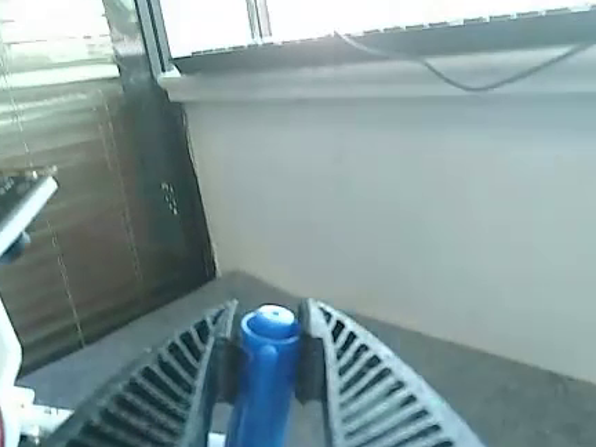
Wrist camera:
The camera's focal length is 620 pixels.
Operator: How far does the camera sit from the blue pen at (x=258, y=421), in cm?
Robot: The camera is 12.3 centimetres from the blue pen at (x=258, y=421).
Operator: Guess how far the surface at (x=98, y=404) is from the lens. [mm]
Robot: Somewhere near 95 millimetres.
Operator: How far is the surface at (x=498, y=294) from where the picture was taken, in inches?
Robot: Looks like 22.1 inches.
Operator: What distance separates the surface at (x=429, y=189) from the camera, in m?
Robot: That's 0.578 metres.
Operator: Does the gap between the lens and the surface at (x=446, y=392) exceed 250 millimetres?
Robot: yes
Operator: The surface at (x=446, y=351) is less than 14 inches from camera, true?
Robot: no
